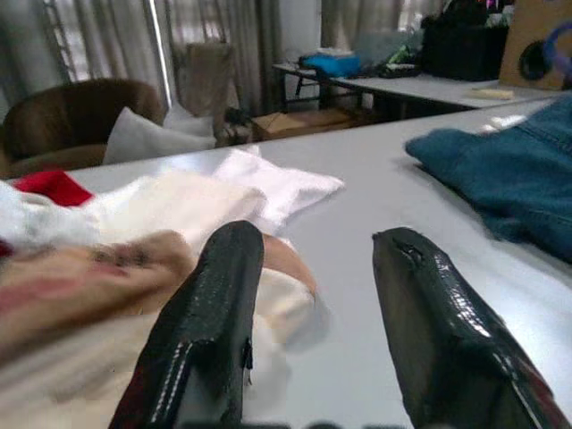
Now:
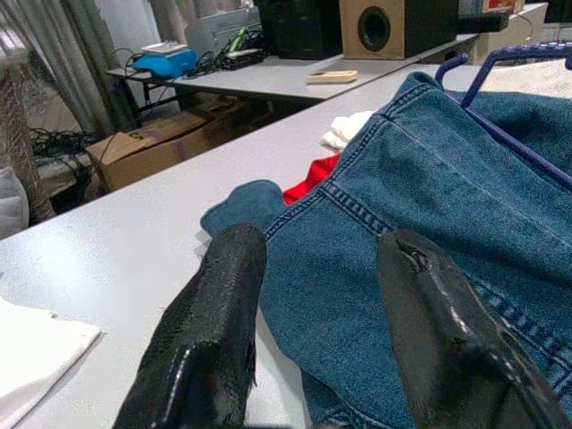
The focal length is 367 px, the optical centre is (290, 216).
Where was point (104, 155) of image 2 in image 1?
[269, 125]
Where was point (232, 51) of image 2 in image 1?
[391, 63]
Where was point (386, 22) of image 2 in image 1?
[550, 58]
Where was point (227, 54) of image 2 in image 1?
[386, 65]
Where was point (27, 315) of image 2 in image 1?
[299, 174]
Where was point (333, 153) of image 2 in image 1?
hidden
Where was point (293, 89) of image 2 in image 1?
[450, 98]
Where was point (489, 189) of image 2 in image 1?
out of view
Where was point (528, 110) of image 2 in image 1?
out of view
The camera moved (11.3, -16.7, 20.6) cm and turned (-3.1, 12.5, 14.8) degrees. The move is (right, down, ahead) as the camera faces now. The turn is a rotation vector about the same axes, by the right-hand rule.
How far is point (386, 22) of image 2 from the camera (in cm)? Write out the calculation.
In image 1: (550, 58)
Lens distortion: small
With the camera's turn undone = (550, 58) rotated by (3.1, -12.5, -14.8) degrees = (405, 5)
Shift in x = 405 - 386 = 19 px
Pixels from centre = 405 - 290 = 115 px
Depth = (focal length × move right - pixels from centre × move ahead) / shift = (367 × 11.3 - 115 × 20.6) / 19 = (4147.1 - 2369) / 19 = 1778.1 / 19 = 93.6 cm
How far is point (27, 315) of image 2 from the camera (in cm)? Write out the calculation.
In image 1: (299, 174)
Lens distortion: small
With the camera's turn undone = (299, 174) rotated by (3.1, -12.5, -14.8) degrees = (205, 162)
Shift in x = 205 - 27 = 178 px
Pixels from centre = 205 - 290 = -85 px
Depth = (focal length × move right - pixels from centre × move ahead) / shift = (367 × 11.3 - (-85) × 20.6) / 178 = (4147.1 - (-1751)) / 178 = 5898.1 / 178 = 33.1 cm
